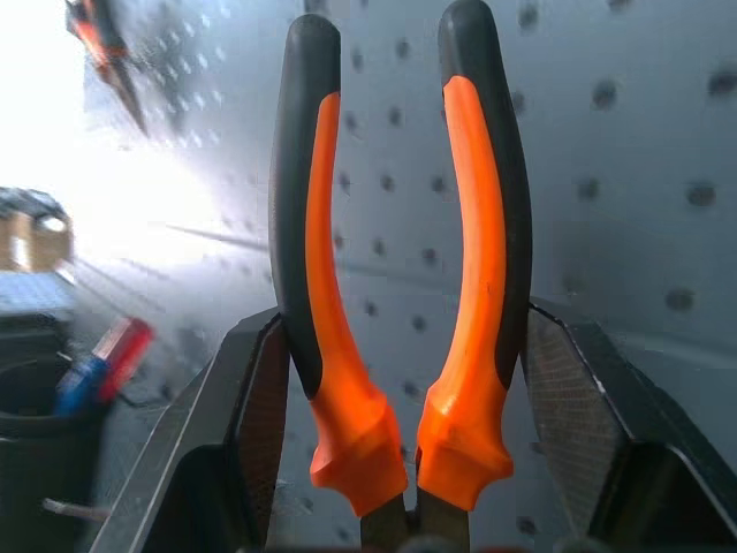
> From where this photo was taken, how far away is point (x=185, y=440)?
0.062m
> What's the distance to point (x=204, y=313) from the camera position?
0.274m
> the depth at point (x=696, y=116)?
0.103m
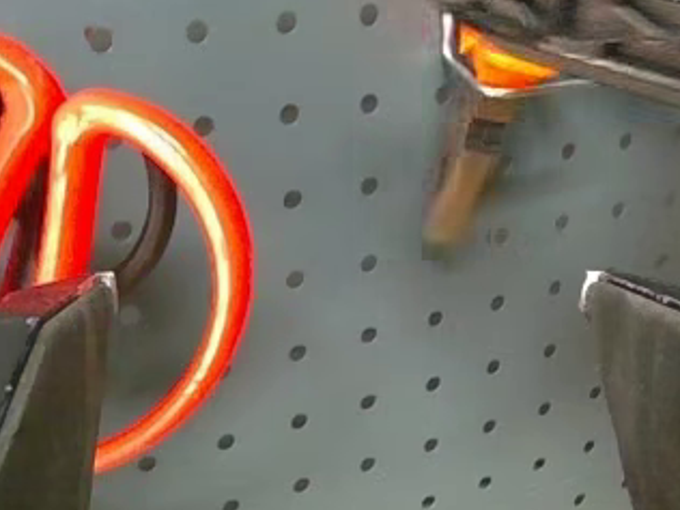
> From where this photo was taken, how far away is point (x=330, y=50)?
0.219m
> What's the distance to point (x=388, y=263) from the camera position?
0.254m
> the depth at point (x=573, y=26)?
0.162m
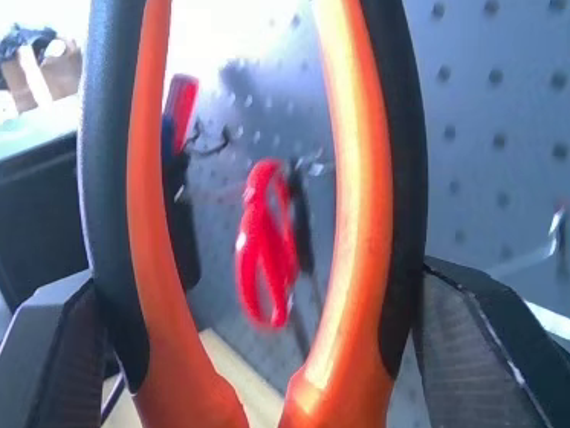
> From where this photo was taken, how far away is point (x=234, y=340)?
0.612m
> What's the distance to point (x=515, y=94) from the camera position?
0.267m
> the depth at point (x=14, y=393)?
0.064m
